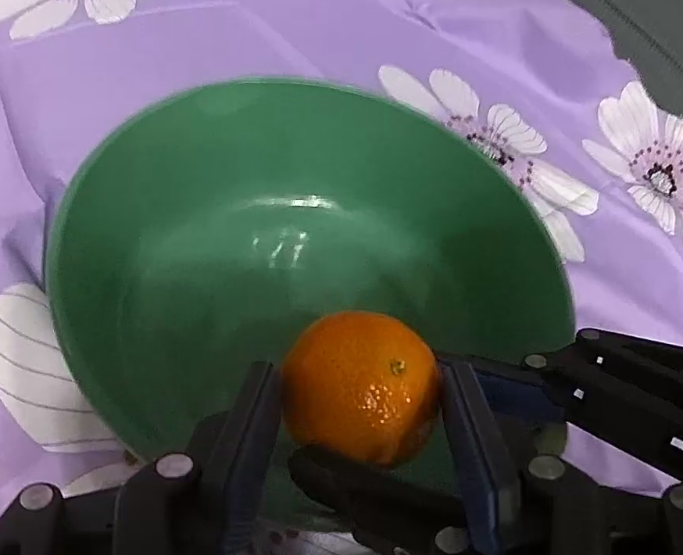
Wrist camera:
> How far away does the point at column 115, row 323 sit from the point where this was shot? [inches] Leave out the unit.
7.3
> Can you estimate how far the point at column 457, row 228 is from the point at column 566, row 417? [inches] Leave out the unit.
5.7
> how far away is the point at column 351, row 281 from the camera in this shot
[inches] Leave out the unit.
10.3
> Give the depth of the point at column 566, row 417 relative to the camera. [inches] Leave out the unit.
5.0
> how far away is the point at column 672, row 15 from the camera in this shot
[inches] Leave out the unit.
19.0
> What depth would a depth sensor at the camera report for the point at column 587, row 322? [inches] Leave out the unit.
11.5
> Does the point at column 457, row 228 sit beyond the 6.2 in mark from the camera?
Yes.
